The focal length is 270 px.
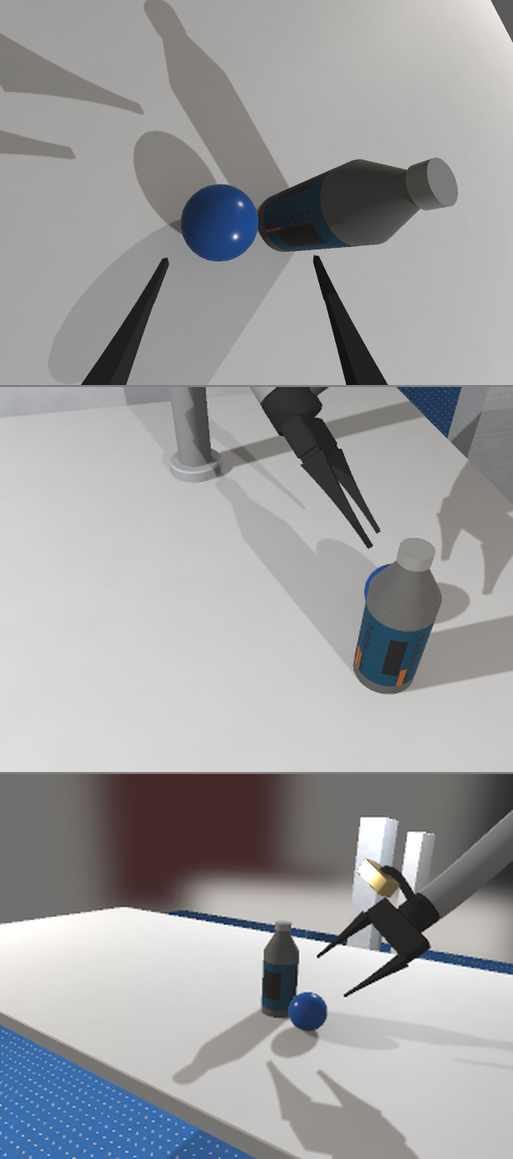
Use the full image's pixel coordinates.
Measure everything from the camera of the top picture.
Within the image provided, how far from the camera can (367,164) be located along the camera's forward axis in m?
0.194

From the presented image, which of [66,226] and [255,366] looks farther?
[255,366]

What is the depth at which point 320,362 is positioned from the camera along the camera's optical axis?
0.289 meters

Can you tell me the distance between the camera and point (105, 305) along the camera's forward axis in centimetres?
21.3

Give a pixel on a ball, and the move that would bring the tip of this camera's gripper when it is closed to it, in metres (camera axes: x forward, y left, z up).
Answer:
[218, 222], offset (0.035, 0.019, 0.019)

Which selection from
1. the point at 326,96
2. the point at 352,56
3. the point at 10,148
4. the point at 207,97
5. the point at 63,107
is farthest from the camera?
the point at 352,56

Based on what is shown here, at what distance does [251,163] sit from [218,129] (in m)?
0.053

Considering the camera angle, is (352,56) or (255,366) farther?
(352,56)

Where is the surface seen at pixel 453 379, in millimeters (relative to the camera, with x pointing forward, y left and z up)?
(378, -279, -264)

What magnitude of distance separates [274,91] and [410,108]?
0.303m

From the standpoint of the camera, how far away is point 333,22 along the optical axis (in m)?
0.448

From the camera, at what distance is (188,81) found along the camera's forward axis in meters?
0.294

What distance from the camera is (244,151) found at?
307 millimetres

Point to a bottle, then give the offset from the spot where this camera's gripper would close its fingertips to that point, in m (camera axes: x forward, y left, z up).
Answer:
(353,204), offset (0.013, -0.076, 0.034)

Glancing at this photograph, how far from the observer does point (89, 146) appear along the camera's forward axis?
23.4cm

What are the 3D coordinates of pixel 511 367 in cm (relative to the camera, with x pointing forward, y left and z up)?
(45.1, -43.0, -29.3)

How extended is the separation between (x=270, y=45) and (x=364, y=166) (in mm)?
260

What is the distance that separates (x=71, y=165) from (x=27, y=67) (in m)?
0.091

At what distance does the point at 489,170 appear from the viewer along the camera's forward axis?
1.930 ft
